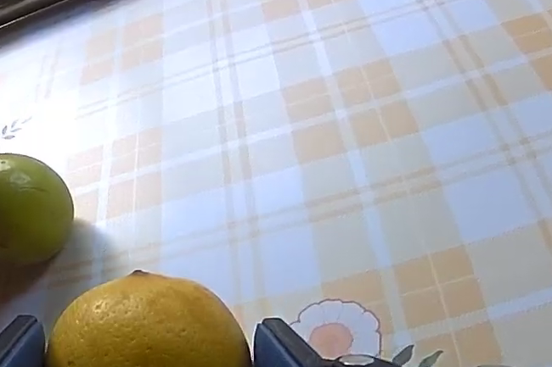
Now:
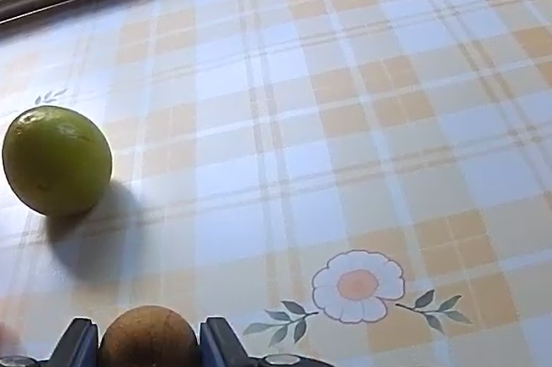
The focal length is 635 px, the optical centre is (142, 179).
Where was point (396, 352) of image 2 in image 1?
out of view
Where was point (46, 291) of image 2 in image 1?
hidden
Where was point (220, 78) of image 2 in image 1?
[187, 96]
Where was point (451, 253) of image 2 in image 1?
[433, 299]
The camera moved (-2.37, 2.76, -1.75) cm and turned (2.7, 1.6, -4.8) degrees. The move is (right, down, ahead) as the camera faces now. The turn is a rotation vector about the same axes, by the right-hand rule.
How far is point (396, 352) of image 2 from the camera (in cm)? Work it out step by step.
In image 1: out of view, so can't triangulate
Depth by eye ≈ 17.7 cm
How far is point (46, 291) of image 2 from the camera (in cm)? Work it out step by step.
In image 1: hidden, so can't triangulate
Depth by eye ≈ 24.8 cm
